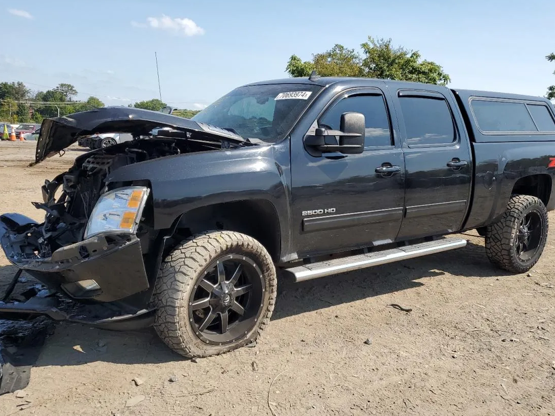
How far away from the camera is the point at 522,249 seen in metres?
5.82

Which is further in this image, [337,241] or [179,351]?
[337,241]

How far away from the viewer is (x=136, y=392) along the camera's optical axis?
3004 mm

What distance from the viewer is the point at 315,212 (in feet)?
12.7

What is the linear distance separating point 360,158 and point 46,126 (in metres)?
2.40

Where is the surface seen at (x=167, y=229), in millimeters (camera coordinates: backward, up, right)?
(-3346, -146, -740)

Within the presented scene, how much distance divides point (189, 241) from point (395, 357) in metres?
1.70

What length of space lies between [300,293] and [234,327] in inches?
54.5

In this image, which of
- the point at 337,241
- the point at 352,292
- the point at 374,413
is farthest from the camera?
the point at 352,292

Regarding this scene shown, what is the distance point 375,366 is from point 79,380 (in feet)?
6.41

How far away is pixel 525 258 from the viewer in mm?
5779

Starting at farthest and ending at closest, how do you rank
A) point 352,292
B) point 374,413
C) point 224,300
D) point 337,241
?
1. point 352,292
2. point 337,241
3. point 224,300
4. point 374,413

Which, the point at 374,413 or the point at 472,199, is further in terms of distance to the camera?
the point at 472,199

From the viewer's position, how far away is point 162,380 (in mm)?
3146

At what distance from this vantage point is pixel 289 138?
379 cm

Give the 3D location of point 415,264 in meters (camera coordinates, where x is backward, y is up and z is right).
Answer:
(-6.02, -0.69, 1.70)

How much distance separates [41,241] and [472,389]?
3227mm

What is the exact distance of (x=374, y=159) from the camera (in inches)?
164

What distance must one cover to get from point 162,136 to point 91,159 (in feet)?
2.23

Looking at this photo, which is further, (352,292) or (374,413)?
(352,292)

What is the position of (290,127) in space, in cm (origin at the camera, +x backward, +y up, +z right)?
(-387, 63, 10)

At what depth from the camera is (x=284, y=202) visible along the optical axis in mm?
3669

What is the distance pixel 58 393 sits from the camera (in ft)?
9.69
